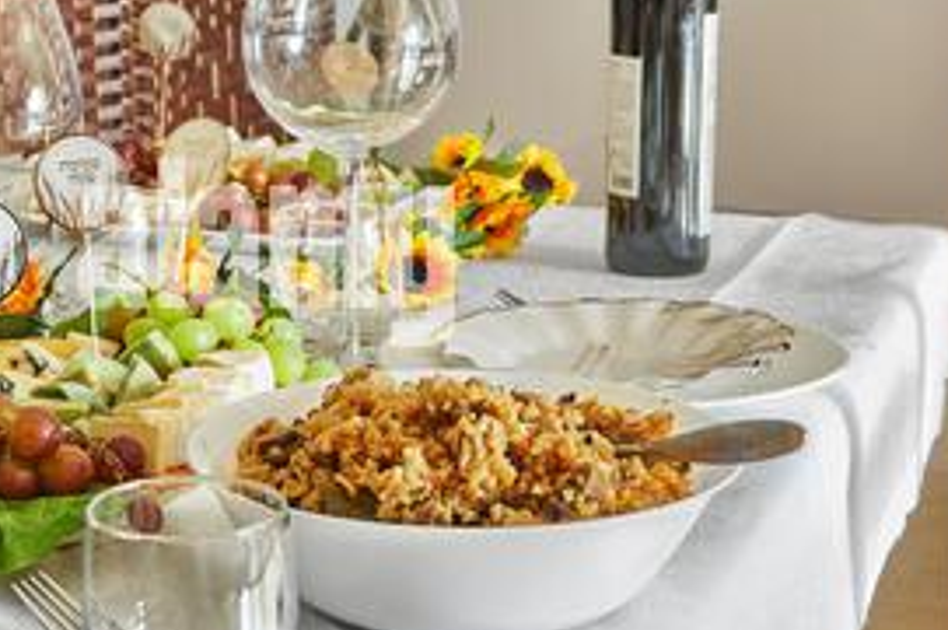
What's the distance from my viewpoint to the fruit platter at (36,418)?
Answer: 4.9 feet
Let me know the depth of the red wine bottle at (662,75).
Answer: 6.9 feet
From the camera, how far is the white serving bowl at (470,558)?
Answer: 4.4 feet
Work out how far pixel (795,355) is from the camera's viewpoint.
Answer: 5.8 feet
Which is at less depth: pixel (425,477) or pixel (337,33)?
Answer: Pixel (425,477)
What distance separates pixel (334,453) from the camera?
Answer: 4.7 feet
